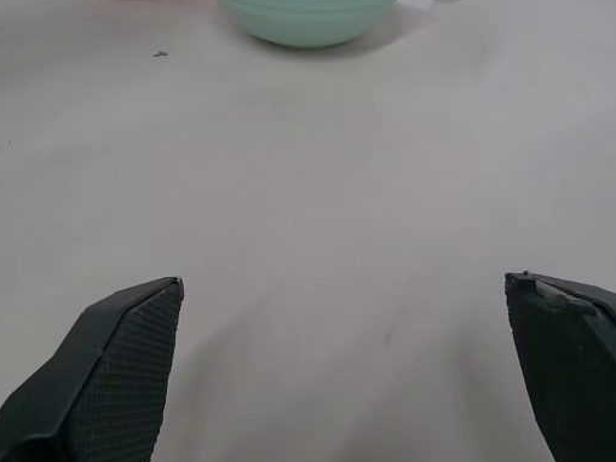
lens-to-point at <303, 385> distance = 13.2 centimeters.
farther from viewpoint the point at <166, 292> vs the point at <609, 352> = The point at <166, 292>.
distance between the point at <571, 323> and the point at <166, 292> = 7.2 centimeters.
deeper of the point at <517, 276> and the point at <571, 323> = The point at <517, 276>.
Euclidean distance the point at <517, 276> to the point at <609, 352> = 3.4 centimeters.
